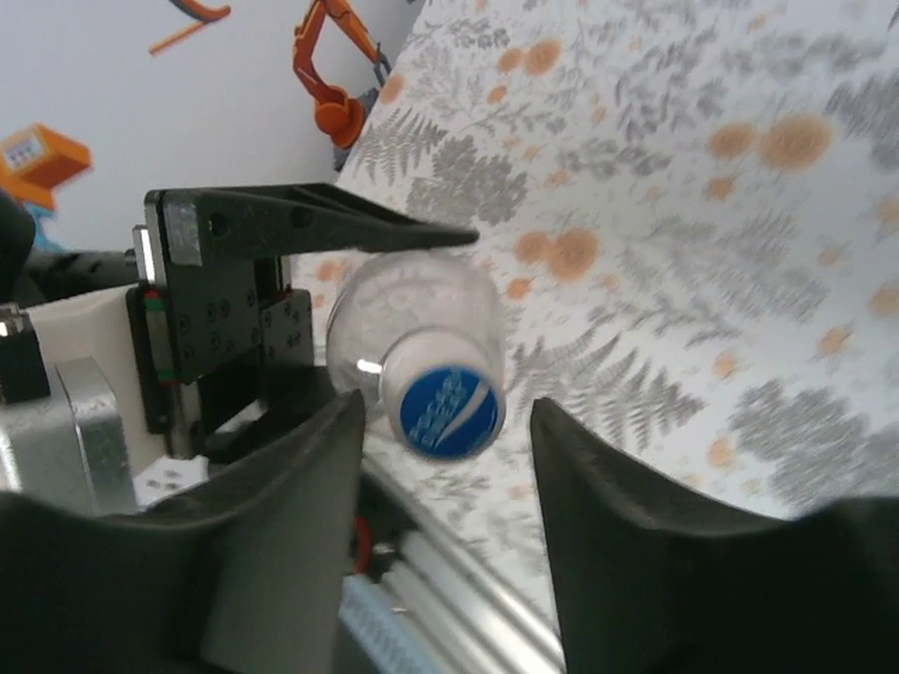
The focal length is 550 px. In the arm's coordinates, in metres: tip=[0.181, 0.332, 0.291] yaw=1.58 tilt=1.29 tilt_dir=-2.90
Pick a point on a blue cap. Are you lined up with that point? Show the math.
Blue cap: at (447, 405)
Spot straight below the gripper: (445, 405)
Offset right in the image ~ 0.011 m
Offset up in the image ~ -0.003 m
Image right, in the arm's axes = (cos(yaw), sin(yaw)) = (cos(1.58), sin(1.58)) = (-0.009, 1.000)
Image up, in the arm's axes = (-sin(yaw), cos(yaw)) = (-1.000, -0.009)
Move = offset right * image right + offset up * image up = 0.011 * (-0.009, 1.000) + (-0.003) * (-1.000, -0.009) = (0.003, 0.011) m
Goal = tip + move = (0.181, 0.332) + (0.003, 0.011) = (0.184, 0.343) m
Distance to move = sqrt(0.003**2 + 0.011**2) = 0.011 m
Lined up (within 0.02 m)? 0.011 < 0.02, so yes
